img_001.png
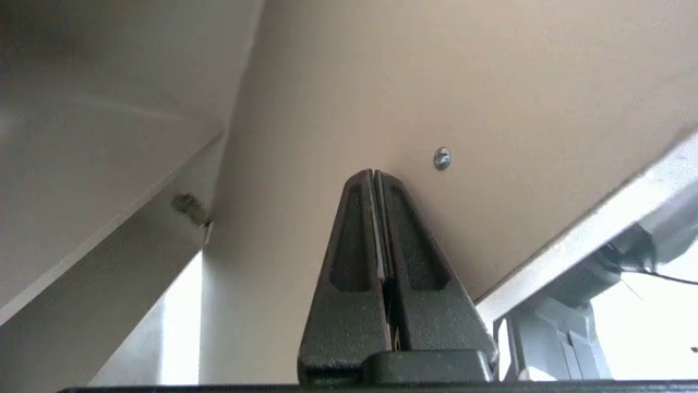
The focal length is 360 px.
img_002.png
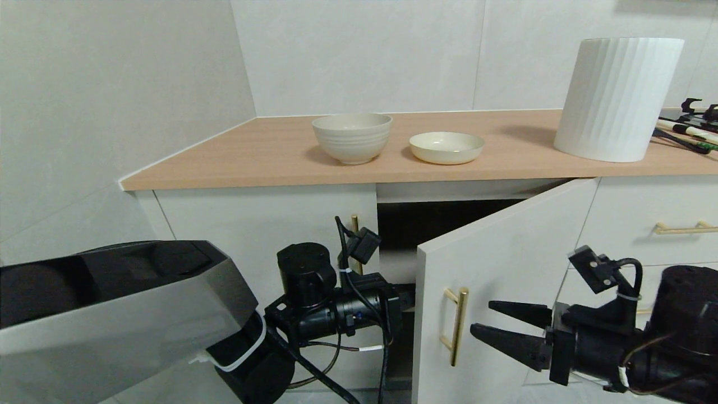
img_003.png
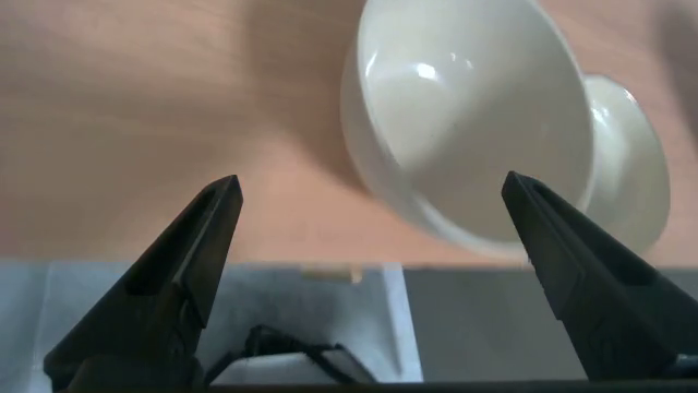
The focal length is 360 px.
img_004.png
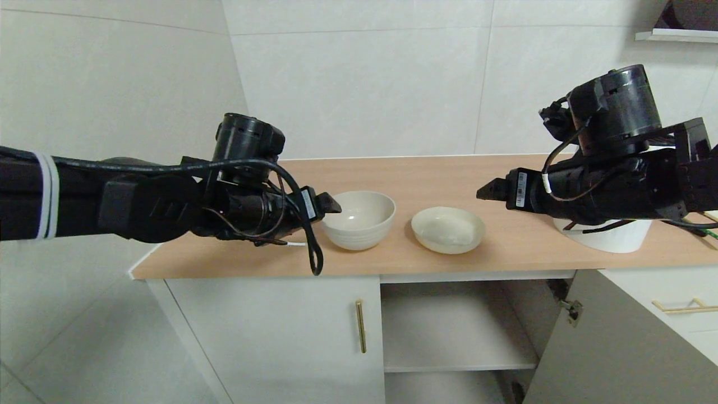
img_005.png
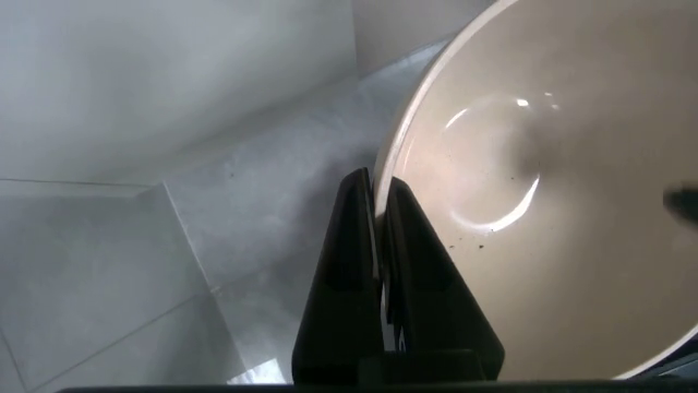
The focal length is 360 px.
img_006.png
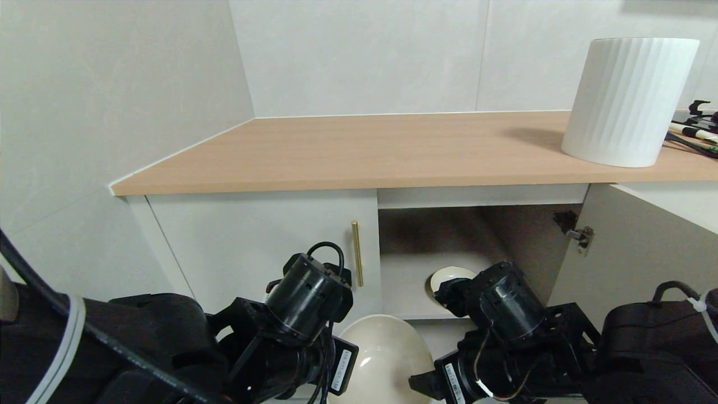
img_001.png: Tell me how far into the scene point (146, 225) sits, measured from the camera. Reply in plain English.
I'd say 25 inches.
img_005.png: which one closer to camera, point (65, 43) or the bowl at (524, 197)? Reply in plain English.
The closer one is the bowl at (524, 197).
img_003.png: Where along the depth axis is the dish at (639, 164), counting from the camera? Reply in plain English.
The depth is 13 inches.
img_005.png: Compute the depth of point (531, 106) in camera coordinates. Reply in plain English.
7 inches.
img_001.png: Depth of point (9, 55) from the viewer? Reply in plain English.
Maybe 16 inches.
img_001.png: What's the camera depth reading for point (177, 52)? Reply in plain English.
It's roughly 17 inches from the lens.
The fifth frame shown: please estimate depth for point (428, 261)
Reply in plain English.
It's roughly 3 inches from the lens.
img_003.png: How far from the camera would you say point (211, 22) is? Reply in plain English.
It's about 7 inches away.
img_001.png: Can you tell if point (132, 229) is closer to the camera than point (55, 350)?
no
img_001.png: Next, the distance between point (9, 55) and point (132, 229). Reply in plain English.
Somewhere around 12 inches.
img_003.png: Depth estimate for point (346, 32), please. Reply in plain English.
9 inches or so.
